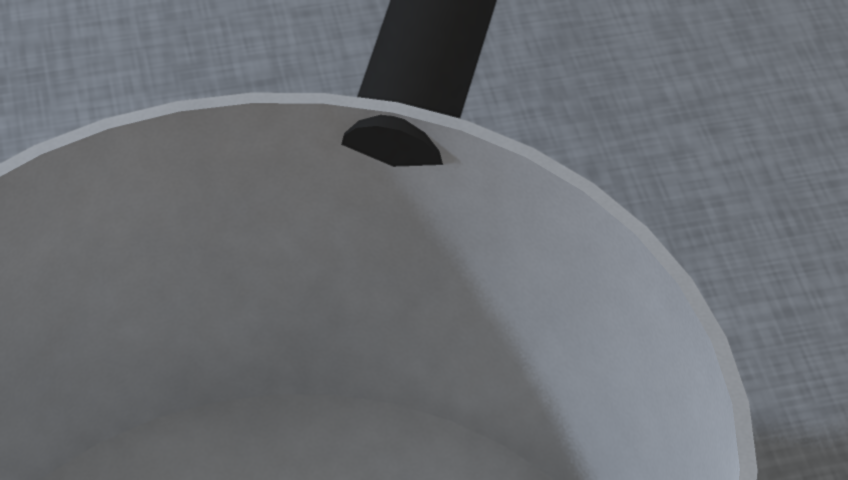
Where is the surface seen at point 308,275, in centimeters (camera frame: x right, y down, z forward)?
(-2.5, 0.8, 46.2)

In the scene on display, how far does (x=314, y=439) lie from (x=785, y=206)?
0.138 m

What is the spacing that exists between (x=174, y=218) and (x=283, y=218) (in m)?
0.023

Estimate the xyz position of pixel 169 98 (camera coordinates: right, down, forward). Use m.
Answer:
(-0.067, -0.037, 0.562)

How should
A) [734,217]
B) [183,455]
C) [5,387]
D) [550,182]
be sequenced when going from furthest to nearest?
1. [734,217]
2. [183,455]
3. [5,387]
4. [550,182]

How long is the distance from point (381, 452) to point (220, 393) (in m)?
0.040

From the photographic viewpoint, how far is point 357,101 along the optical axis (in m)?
0.425

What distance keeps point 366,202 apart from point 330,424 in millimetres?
66

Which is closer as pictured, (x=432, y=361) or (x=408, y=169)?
(x=408, y=169)

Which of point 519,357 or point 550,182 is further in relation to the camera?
point 519,357

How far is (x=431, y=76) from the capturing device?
0.430 m

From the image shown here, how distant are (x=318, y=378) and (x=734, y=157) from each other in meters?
0.132

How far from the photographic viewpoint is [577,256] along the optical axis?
422 mm

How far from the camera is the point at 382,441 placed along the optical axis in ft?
1.581

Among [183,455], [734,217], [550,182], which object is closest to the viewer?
[550,182]

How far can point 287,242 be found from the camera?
0.454 meters

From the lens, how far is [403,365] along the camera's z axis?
1.569 feet

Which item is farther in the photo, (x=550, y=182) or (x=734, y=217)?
(x=734, y=217)

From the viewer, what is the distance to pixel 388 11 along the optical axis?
44.4cm

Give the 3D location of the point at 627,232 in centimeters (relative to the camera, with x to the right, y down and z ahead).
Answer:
(3.8, -0.1, 40.4)

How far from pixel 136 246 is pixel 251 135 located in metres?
0.037

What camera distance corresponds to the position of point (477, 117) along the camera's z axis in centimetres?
55.7

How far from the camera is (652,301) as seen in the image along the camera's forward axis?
1.330ft
